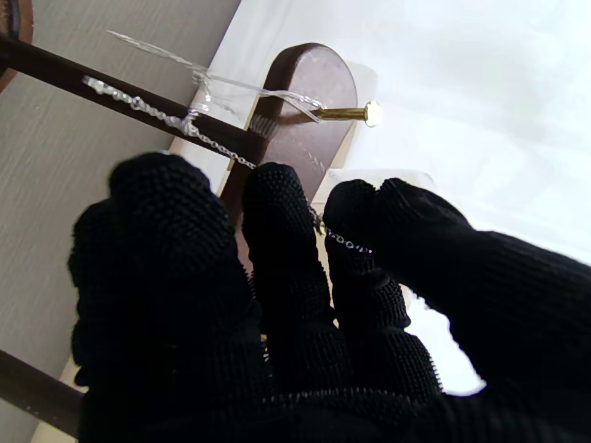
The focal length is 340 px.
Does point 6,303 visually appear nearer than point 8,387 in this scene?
No

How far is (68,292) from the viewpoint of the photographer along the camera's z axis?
0.982 feet

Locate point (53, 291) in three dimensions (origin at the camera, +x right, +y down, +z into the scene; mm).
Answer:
(-204, 59, 281)

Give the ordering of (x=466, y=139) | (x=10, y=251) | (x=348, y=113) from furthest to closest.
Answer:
(x=466, y=139)
(x=10, y=251)
(x=348, y=113)

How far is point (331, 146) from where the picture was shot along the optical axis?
0.515ft

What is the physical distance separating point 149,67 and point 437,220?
29.6cm

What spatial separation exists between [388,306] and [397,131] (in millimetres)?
251

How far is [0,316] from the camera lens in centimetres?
24.2

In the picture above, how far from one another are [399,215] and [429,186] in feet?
0.842

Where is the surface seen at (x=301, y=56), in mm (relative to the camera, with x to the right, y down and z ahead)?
(3, -67, 137)

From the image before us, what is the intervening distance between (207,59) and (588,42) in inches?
14.94

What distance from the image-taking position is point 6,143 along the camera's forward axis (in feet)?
0.643

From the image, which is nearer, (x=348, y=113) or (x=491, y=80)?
(x=348, y=113)

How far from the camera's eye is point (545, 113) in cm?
31.0

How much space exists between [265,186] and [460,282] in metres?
0.063

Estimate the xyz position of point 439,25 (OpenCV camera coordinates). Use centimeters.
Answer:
(14.7, -20.0, 33.9)

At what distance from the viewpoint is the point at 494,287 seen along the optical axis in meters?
0.061

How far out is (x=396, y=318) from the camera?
115 millimetres

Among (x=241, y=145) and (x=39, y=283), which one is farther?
(x=39, y=283)

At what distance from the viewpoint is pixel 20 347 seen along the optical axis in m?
0.275

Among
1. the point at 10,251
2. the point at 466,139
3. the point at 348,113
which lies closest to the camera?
the point at 348,113

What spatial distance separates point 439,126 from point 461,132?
0.068 ft

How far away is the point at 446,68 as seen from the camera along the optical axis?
0.329m
